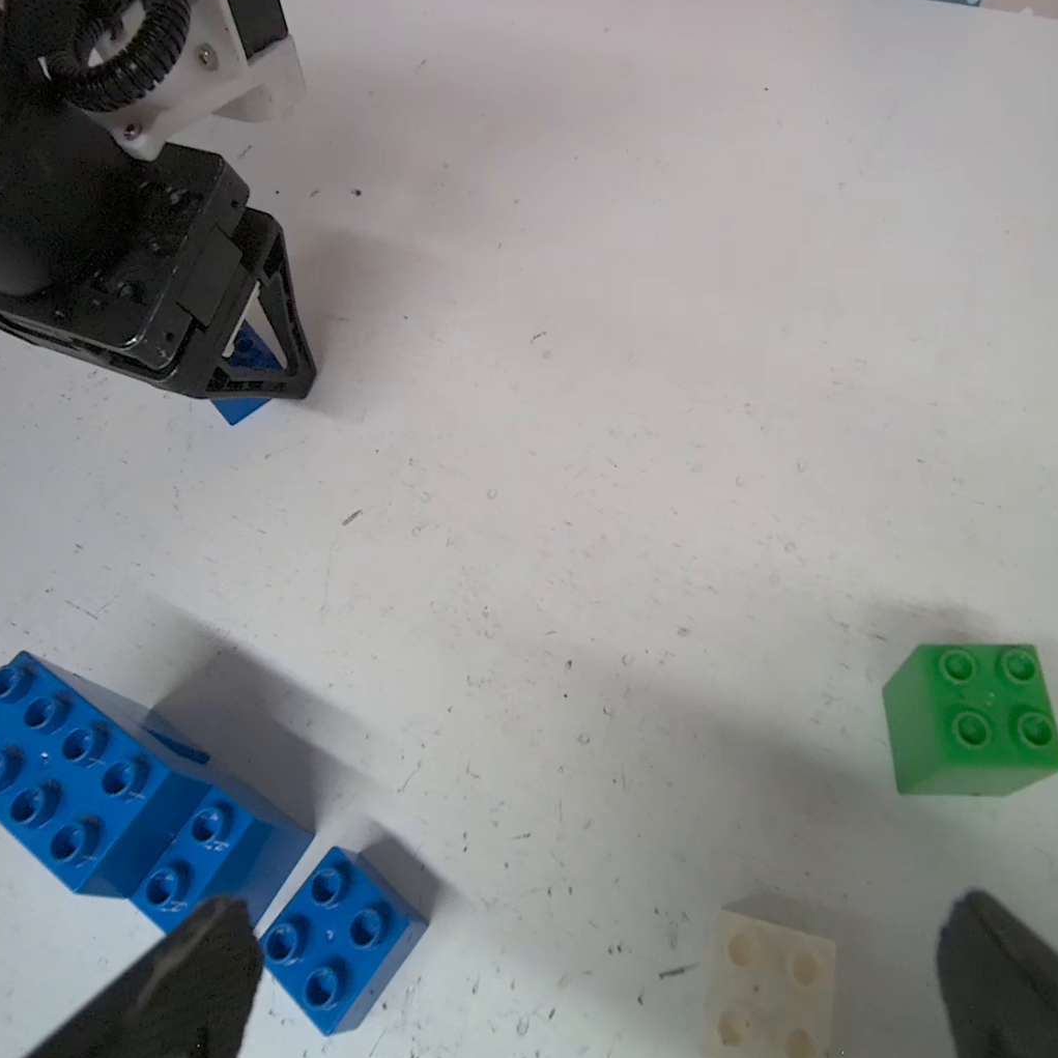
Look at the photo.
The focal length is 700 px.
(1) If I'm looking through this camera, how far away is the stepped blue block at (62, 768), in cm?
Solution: around 18.1 centimetres
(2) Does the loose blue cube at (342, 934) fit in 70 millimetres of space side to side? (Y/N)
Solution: Y
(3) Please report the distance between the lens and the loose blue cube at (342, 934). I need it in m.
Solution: around 0.192 metres
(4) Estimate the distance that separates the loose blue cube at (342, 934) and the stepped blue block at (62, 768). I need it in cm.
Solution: around 8.3 centimetres
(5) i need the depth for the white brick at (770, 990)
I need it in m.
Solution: around 0.177 metres
